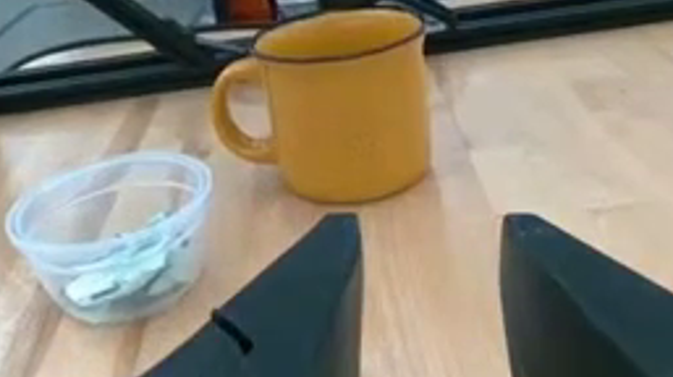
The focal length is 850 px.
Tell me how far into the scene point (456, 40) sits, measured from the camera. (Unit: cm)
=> 74.6 cm.
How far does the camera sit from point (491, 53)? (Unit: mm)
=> 730 mm.
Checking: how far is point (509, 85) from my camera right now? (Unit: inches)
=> 25.9 in.
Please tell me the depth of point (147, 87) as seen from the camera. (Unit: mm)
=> 751 mm.
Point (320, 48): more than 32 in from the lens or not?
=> No.
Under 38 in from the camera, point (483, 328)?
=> Yes.
